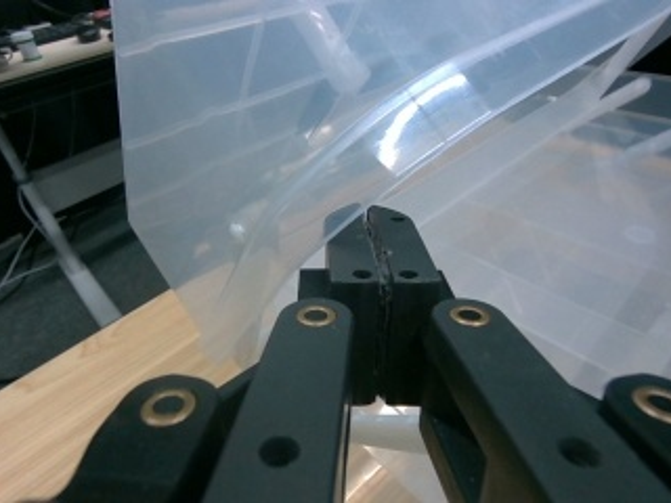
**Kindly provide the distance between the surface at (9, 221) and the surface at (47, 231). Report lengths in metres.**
0.43

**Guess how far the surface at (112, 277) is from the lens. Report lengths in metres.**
1.58

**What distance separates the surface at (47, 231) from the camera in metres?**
1.45

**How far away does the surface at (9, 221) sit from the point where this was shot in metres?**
1.72

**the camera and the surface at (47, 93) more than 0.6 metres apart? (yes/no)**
yes

